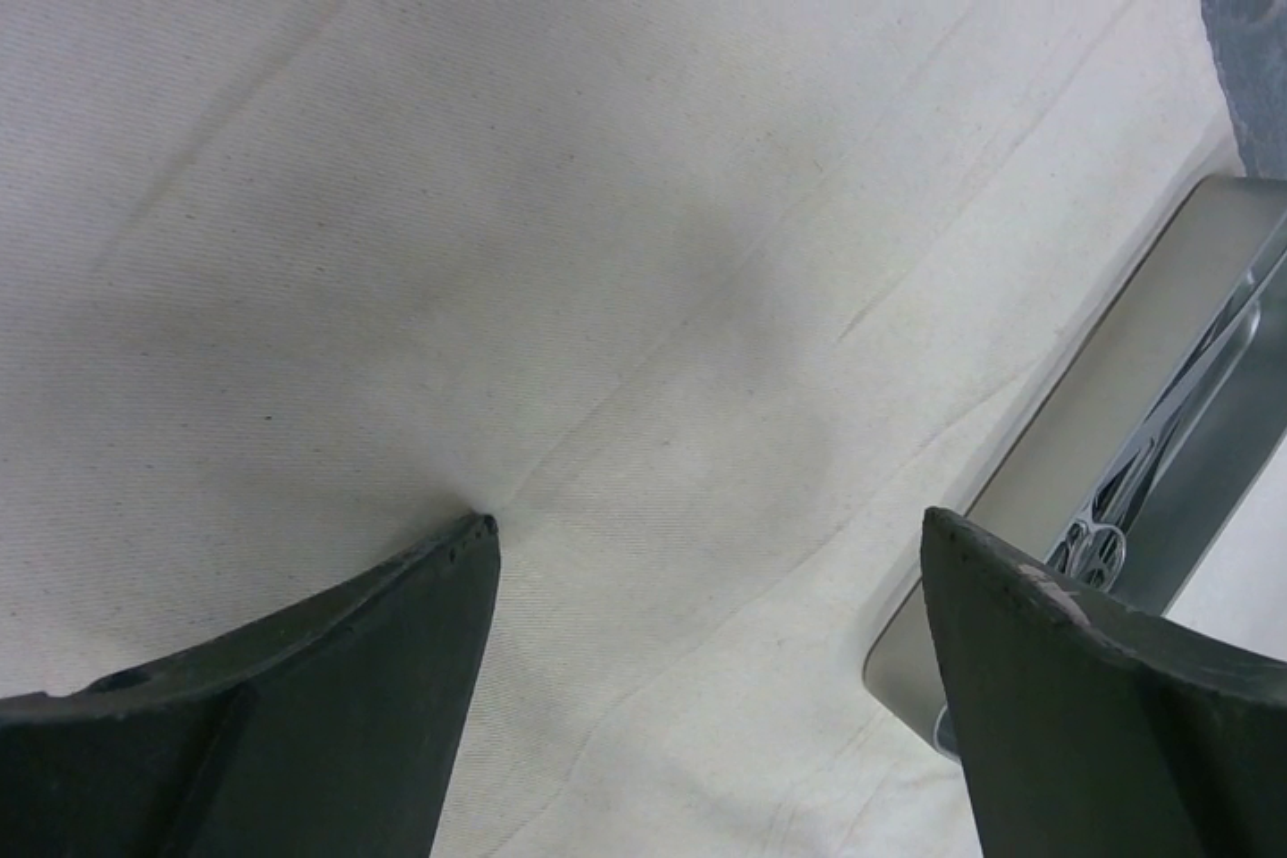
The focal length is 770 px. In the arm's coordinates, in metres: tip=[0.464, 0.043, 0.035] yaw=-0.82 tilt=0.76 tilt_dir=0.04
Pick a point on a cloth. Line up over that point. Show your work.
Cloth: pixel (640, 272)
Going straight down, the gripper lands at: (652, 492)
Offset right in the image ≈ -0.002 m
Offset up in the image ≈ 0.047 m
Image right, in the arm's axes = (cos(yaw), sin(yaw)) = (cos(-0.82), sin(-0.82)) = (0.682, -0.731)
Image up, in the arm's axes = (-sin(yaw), cos(yaw)) = (0.731, 0.682)
Move = offset right × image right + offset up × image up = -0.002 × (0.682, -0.731) + 0.047 × (0.731, 0.682) = (0.033, 0.034) m
Goal = tip + move = (0.464, 0.043) + (0.033, 0.034) = (0.497, 0.077) m
Distance to move = √(0.033² + 0.034²) = 0.047 m
Lined up already (within 0.02 m)? 0.047 ≥ 0.02, so no
